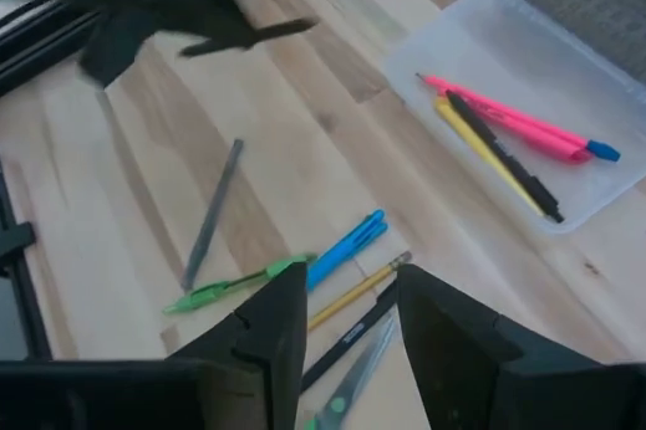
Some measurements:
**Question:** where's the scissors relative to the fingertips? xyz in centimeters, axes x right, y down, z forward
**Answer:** [2.4, 11.1, 19.9]

